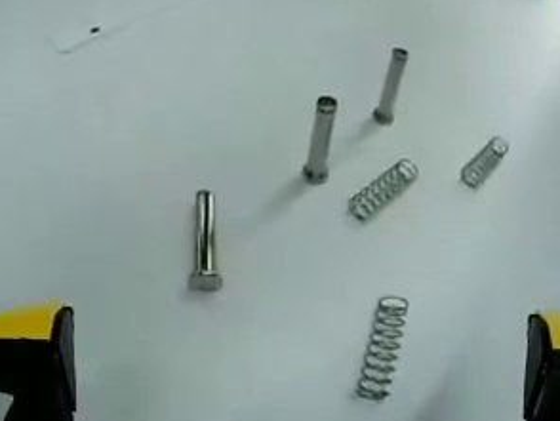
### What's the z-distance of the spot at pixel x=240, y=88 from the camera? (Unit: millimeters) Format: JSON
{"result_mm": 307}

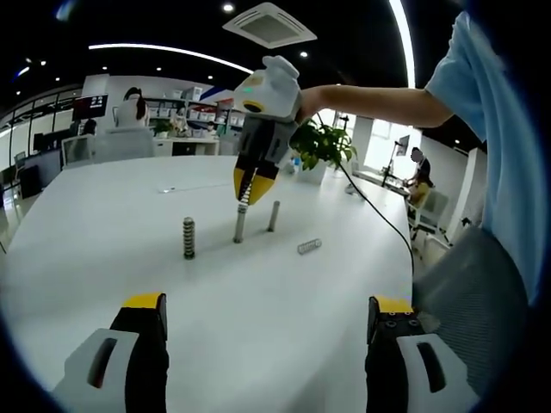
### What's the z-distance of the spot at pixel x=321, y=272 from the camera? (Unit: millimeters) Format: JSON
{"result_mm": 259}

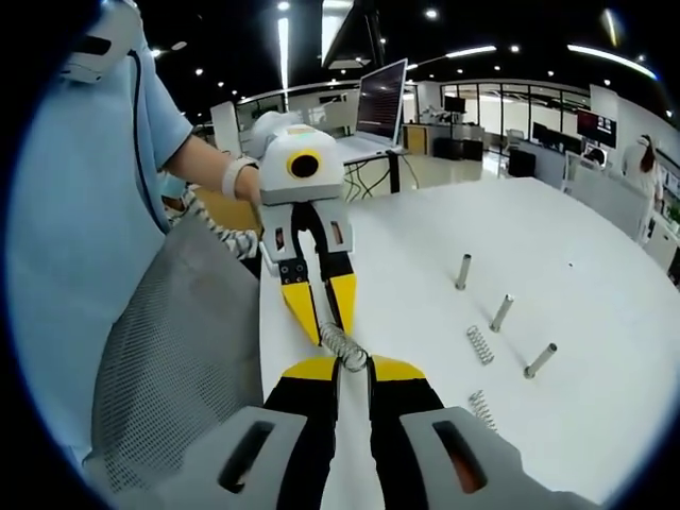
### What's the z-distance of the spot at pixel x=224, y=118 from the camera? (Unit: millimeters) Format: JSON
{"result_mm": 4365}

